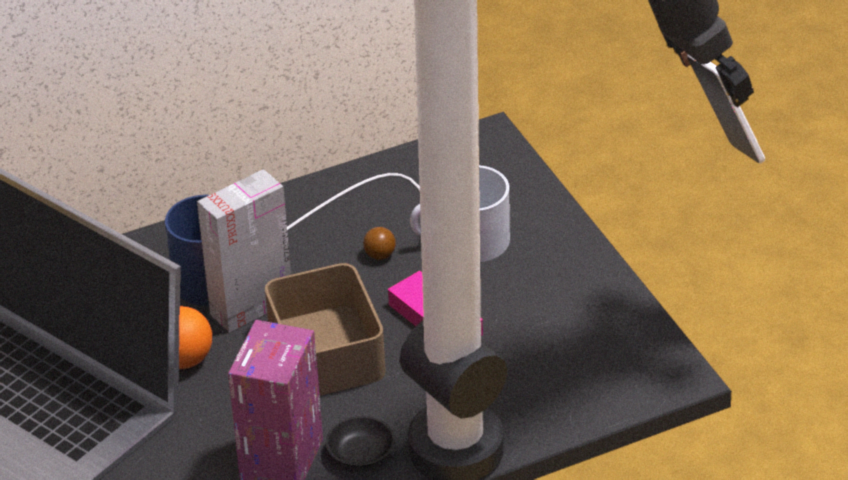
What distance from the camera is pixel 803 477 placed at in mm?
4069

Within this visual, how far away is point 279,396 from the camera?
113.72 inches

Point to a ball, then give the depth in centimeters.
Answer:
(379,243), 325.2 centimeters

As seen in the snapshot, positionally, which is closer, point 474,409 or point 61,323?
point 474,409

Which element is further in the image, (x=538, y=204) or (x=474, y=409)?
(x=538, y=204)

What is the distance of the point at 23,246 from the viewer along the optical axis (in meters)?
3.129

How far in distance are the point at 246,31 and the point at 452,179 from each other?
864 mm

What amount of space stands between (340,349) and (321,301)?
0.145 meters

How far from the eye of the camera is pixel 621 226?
14.849 ft

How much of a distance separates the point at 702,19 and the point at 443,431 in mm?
535

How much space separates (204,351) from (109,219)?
54.7cm

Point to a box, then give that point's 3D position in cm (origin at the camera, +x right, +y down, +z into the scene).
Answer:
(243,247), at (-21.0, 0.9, 312.4)

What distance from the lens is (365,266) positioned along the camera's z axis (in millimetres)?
3270

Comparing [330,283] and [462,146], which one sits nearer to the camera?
[462,146]

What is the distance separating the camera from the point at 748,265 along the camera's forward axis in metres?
4.440

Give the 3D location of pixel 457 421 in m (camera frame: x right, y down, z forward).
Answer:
(0.037, 0.200, 2.951)

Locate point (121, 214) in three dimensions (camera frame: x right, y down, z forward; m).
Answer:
(-0.408, -0.034, 3.617)

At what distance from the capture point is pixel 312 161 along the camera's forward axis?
12.175 feet

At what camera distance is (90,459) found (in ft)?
9.904
